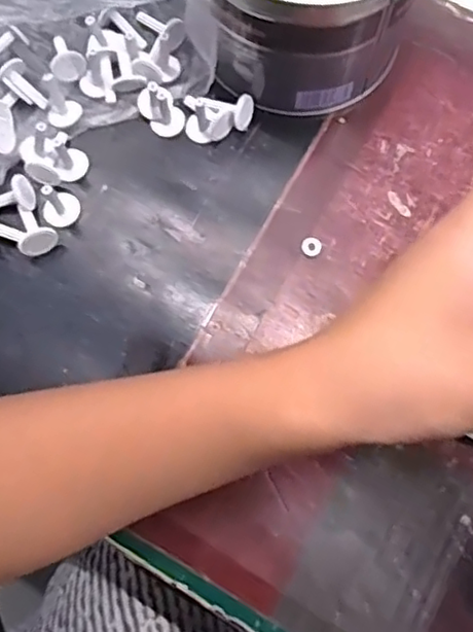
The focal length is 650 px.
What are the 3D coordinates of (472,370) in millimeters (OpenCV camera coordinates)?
(84, 18, 230)

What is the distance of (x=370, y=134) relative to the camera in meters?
0.379

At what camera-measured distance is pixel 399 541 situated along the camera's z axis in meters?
0.333

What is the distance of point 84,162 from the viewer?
37.9 centimetres

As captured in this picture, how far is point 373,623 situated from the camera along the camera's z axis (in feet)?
1.069

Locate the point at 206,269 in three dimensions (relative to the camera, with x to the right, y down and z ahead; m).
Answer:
(-0.017, -0.028, 0.365)

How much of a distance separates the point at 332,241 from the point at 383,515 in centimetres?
14.6

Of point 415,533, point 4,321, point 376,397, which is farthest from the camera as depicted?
point 4,321

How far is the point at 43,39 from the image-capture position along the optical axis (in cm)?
39.4

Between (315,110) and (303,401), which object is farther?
(315,110)

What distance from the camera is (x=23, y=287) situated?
37.0 centimetres

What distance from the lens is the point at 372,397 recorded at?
23.7 cm

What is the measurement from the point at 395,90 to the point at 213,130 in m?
0.114

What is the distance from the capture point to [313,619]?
327mm

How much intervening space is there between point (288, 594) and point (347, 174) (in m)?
0.224

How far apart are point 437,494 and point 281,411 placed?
0.451 feet

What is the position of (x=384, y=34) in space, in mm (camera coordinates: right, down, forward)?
(88, -169, 367)

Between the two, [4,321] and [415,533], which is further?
[4,321]

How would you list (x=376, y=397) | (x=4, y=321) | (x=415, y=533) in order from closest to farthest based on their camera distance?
(x=376, y=397)
(x=415, y=533)
(x=4, y=321)

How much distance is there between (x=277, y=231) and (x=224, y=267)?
37 mm

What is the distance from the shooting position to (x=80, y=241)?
0.372 meters

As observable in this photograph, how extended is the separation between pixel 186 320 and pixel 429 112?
0.639 ft
